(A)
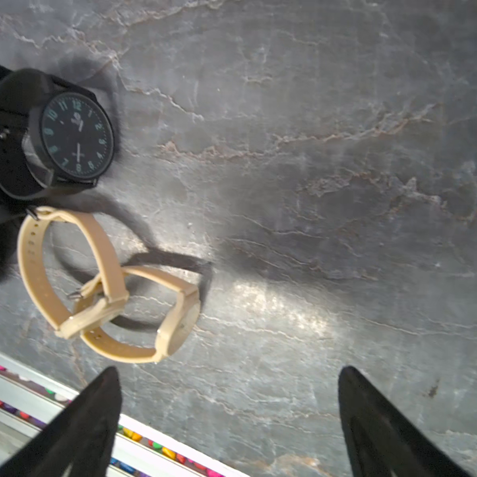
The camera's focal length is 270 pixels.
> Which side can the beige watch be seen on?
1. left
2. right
1. left
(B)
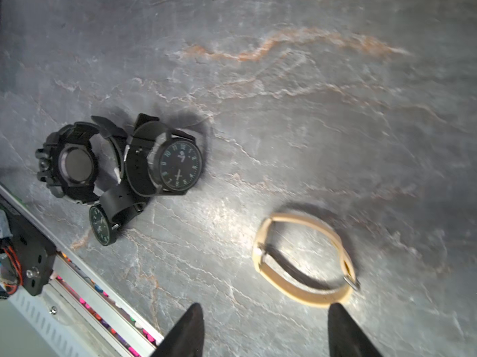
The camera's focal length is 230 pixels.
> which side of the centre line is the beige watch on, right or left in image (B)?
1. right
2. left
1. right
